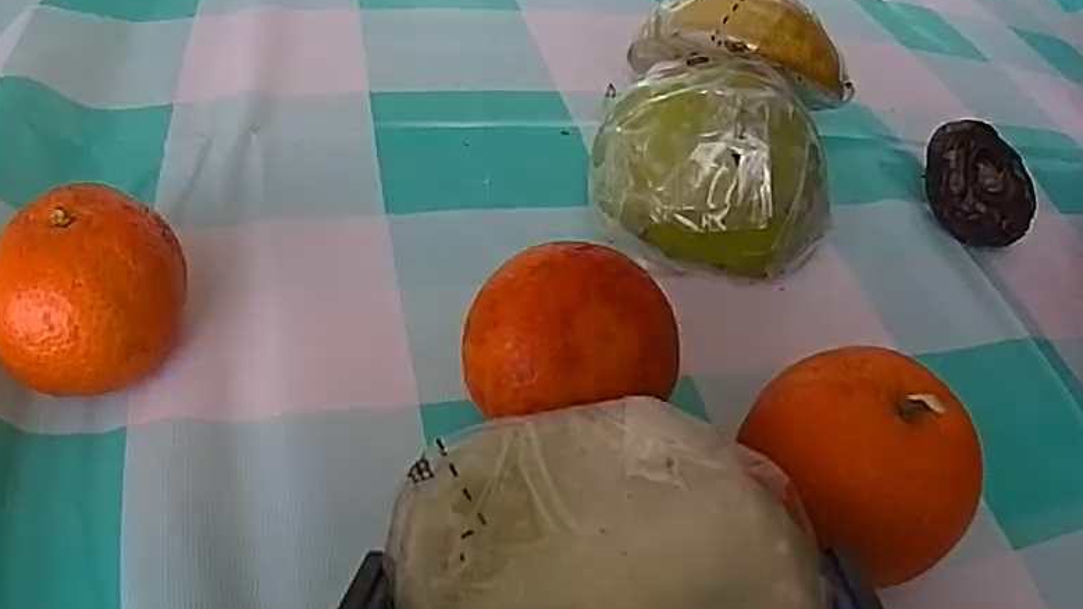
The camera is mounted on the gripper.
- In 'from the camera, the plastic-wrapped green fruit seen at x=704, y=157 is on the ___ of the dark brown wrinkled fruit seen at x=982, y=200', which option is correct, right or left? Format: JSON
- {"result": "left"}
- Were this image turned on its side clockwise, would the dark brown wrinkled fruit seen at x=982, y=200 be shown below or above the plastic-wrapped green fruit seen at x=704, y=157? Format: JSON
- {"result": "below"}
